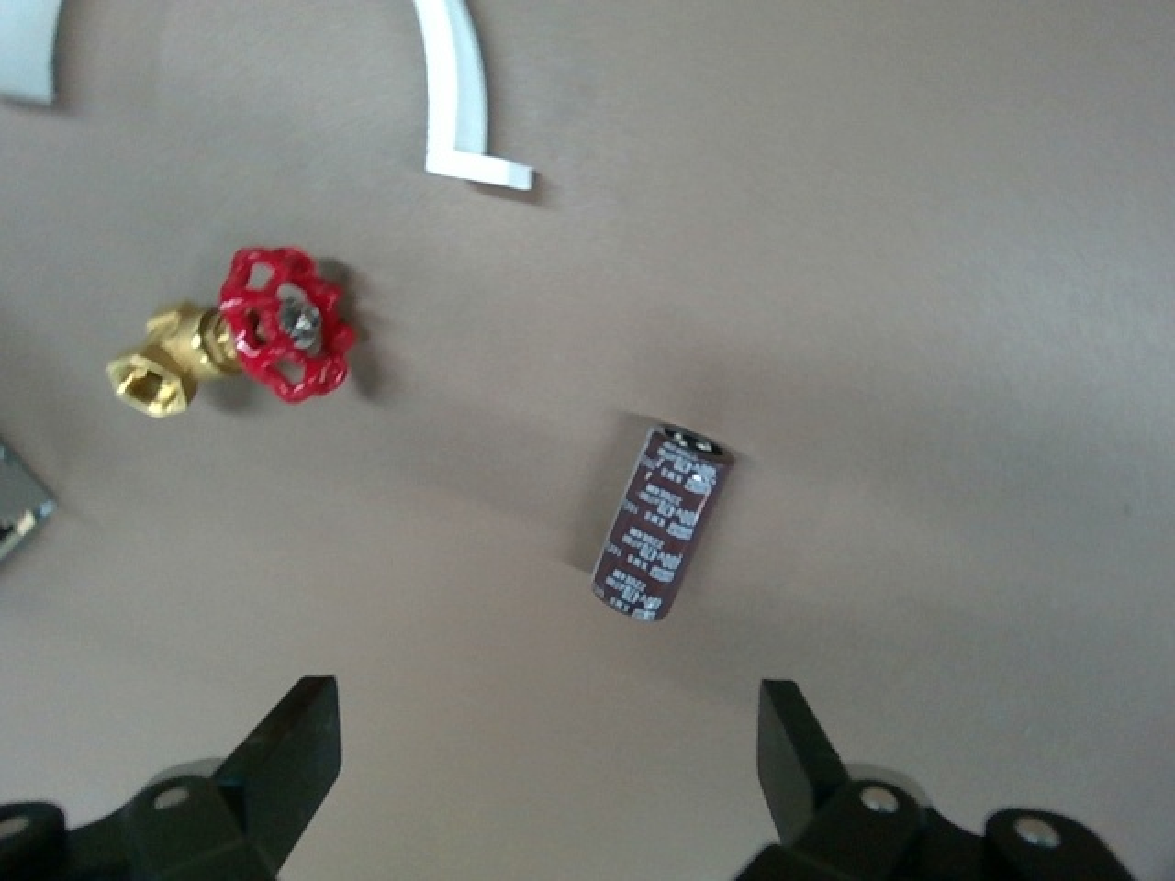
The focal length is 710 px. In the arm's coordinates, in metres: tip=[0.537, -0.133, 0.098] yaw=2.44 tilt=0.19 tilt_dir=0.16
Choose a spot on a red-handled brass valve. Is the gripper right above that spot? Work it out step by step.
Red-handled brass valve: pixel (276, 329)
Where the gripper would land: (592, 574)
Error right in the image ~ -0.094 m
Error up in the image ~ 0.086 m
Image right, in the arm's axes = (cos(yaw), sin(yaw)) = (cos(2.44), sin(2.44)) = (-0.764, 0.645)
Image up, in the arm's axes = (-sin(yaw), cos(yaw)) = (-0.645, -0.764)
Move = error right * image right + error up * image up = -0.094 * (-0.764, 0.645) + 0.086 * (-0.645, -0.764) = (0.016, -0.126) m
Goal = tip + move = (0.537, -0.133) + (0.016, -0.126) = (0.553, -0.259) m
Distance to move = sqrt(0.016**2 + (-0.126)**2) = 0.127 m
Lined up (within 0.02 m)? 0.127 >= 0.02, so no
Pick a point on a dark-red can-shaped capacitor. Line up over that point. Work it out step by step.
Dark-red can-shaped capacitor: pixel (680, 476)
Where the gripper would land: (592, 574)
Error right in the image ~ 0.029 m
Error up in the image ~ 0.038 m
Image right, in the arm's axes = (cos(yaw), sin(yaw)) = (cos(2.44), sin(2.44)) = (-0.764, 0.645)
Image up, in the arm's axes = (-sin(yaw), cos(yaw)) = (-0.645, -0.764)
Move = error right * image right + error up * image up = 0.029 * (-0.764, 0.645) + 0.038 * (-0.645, -0.764) = (-0.047, -0.010) m
Goal = tip + move = (0.537, -0.133) + (-0.047, -0.010) = (0.490, -0.143) m
Distance to move = sqrt((-0.047)**2 + (-0.010)**2) = 0.048 m
Lined up to begin with (within 0.02 m)? 0.048 >= 0.02, so no
